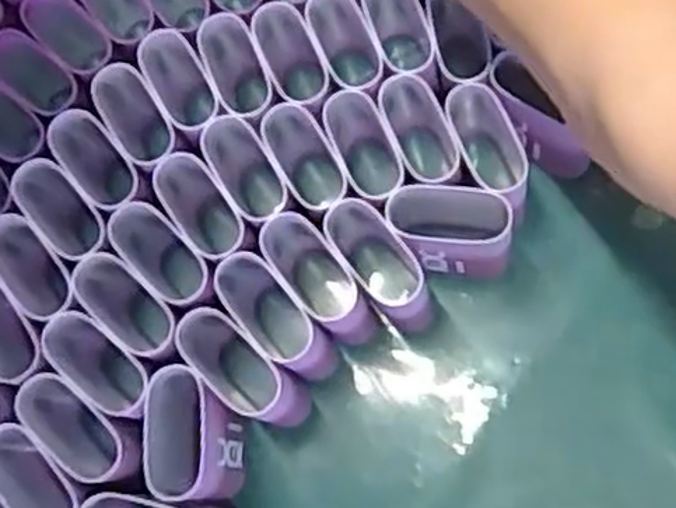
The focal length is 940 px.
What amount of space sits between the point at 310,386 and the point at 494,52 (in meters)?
0.115

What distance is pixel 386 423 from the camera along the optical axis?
29.0 cm

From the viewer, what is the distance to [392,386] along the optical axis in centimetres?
29.0

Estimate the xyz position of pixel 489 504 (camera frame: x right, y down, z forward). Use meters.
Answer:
(0.046, 0.075, 0.281)

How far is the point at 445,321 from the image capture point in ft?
0.958

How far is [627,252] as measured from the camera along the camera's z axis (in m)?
0.286

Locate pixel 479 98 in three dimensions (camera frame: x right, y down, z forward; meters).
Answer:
(0.043, -0.047, 0.282)

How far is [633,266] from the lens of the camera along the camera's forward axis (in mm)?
285

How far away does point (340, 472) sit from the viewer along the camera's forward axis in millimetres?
289

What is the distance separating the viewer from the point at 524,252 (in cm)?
29.2

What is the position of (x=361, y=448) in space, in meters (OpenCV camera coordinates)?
(0.008, 0.059, 0.290)

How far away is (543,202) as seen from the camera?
292mm

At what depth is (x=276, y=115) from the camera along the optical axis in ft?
0.913
